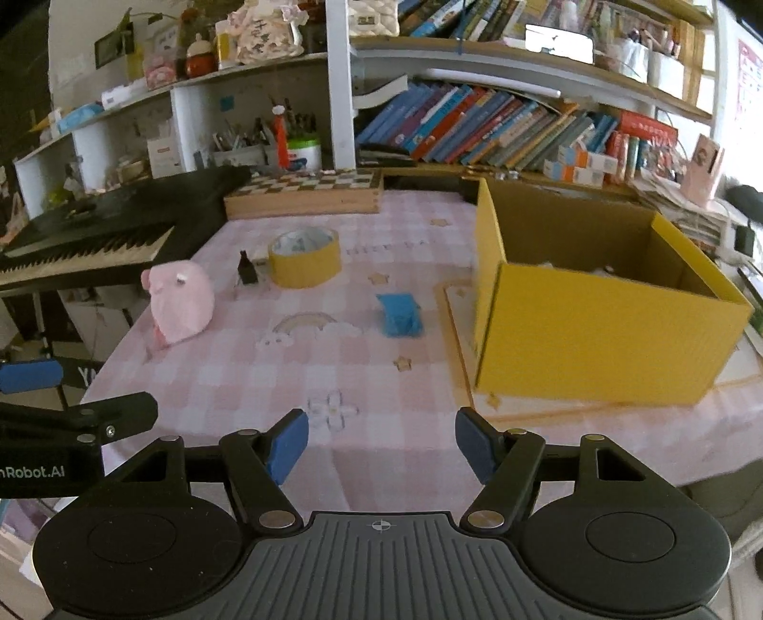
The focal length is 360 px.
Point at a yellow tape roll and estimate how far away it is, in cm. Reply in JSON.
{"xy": [305, 257], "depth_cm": 39.3}
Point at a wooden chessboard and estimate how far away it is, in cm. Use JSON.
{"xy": [295, 192], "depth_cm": 57.9}
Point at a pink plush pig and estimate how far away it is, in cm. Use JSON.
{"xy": [181, 291], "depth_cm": 30.5}
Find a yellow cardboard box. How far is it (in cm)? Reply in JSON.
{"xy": [653, 334], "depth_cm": 21.1}
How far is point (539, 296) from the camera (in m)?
0.21
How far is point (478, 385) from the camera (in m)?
0.28
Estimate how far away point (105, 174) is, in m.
0.81
